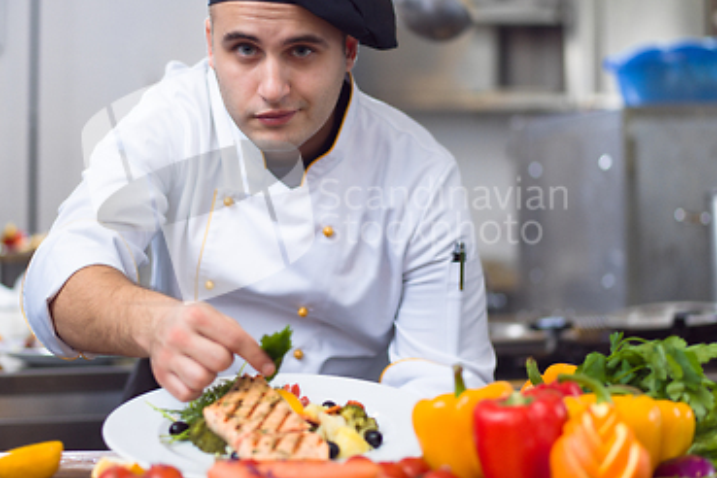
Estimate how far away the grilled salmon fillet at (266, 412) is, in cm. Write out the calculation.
Opposite edges: (242, 377), (323, 460)
Physical span ≈ 12.3 cm
Span in pixels = √((323 − 242)² + (460 − 377)²) = 116 px
Focal length ≈ 930 px
Depth = focal length × physical span / span in pixels = 930 × 12.3 / 116 = 98.6 cm
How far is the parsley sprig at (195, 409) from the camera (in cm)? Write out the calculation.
Opposite edges: (286, 326), (205, 452)
Physical span ≈ 17.6 cm
Span in pixels = √((286 − 205)² + (452 − 326)²) = 150 px
Depth = focal length × physical span / span in pixels = 930 × 17.6 / 150 = 109.1 cm
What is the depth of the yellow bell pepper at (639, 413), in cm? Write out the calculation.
Opposite edges: (564, 400), (695, 428)
Physical span ≈ 13.1 cm
Span in pixels = √((695 − 564)² + (428 − 400)²) = 134 px
Depth = focal length × physical span / span in pixels = 930 × 13.1 / 134 = 90.9 cm
